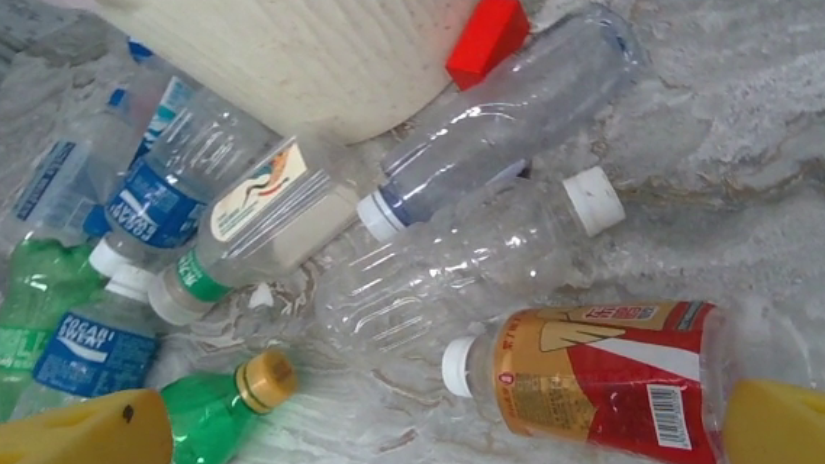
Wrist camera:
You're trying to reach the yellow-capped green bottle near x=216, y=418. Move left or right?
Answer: left
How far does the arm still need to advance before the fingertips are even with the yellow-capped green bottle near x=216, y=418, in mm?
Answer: 160 mm
